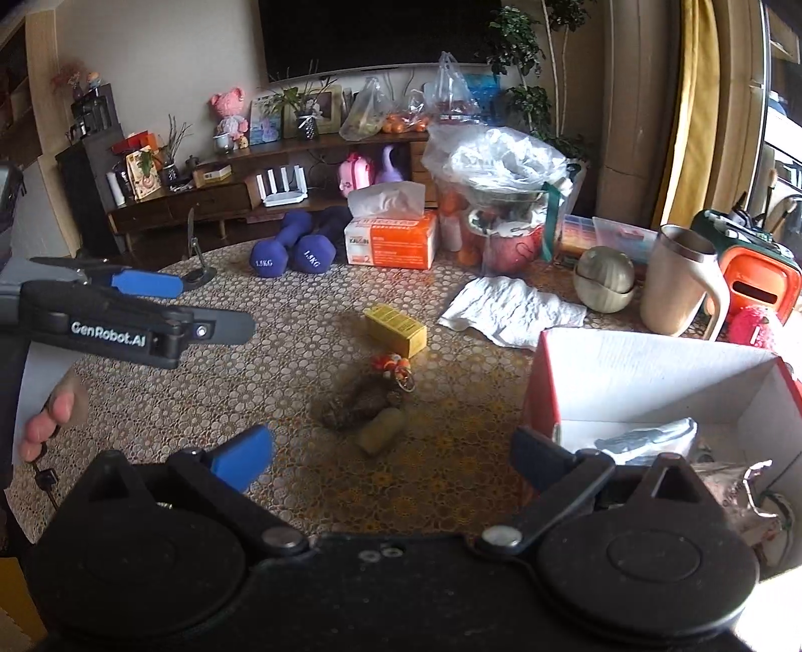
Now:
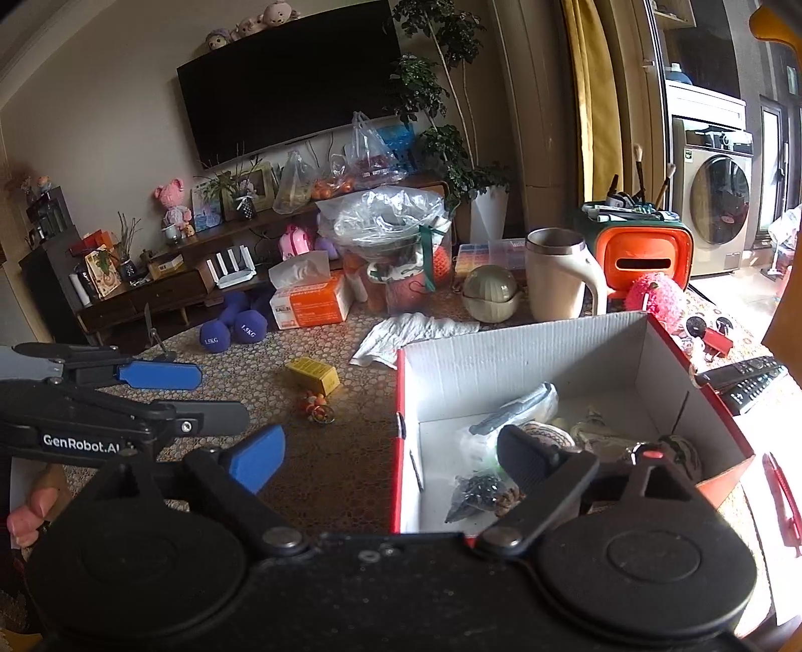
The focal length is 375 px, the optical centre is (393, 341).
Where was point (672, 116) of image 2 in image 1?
[765, 142]
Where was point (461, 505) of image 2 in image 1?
hidden
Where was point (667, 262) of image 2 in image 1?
[774, 298]
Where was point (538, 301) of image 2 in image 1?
[654, 302]
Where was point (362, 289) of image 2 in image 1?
[456, 236]
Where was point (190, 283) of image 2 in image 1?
[234, 196]
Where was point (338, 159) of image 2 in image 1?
[417, 96]
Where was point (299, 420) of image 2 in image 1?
[373, 384]
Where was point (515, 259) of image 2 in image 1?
[625, 246]
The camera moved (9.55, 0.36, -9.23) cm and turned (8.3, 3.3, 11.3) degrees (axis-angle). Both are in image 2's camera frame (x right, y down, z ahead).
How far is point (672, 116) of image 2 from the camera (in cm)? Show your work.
In image 1: (765, 142)
Lens distortion: too large to triangulate
Depth by eye ≈ 104.3 cm
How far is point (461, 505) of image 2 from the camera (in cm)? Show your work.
In image 1: hidden, so can't triangulate
Depth by eye ≈ 30.3 cm
